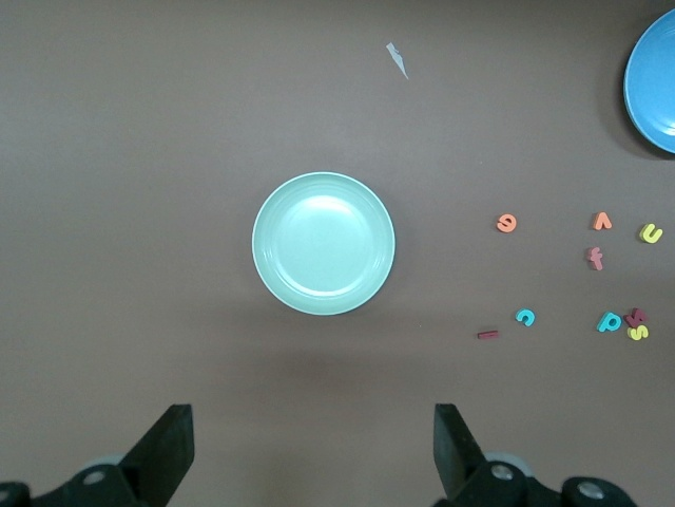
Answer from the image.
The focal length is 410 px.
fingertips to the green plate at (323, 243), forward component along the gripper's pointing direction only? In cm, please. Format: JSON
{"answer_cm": 42.3}

